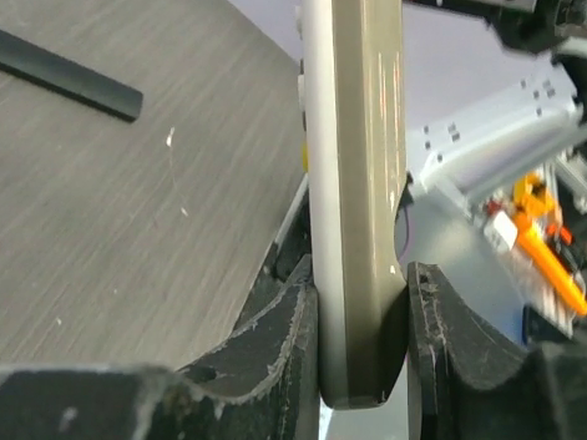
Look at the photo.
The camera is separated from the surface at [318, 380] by 12cm.
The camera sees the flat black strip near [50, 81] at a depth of 53cm.
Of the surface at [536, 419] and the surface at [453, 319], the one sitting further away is the surface at [453, 319].
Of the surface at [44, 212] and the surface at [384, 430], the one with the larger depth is the surface at [384, 430].
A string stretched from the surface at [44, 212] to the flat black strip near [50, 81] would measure 13cm.
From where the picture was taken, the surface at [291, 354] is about 8cm away.
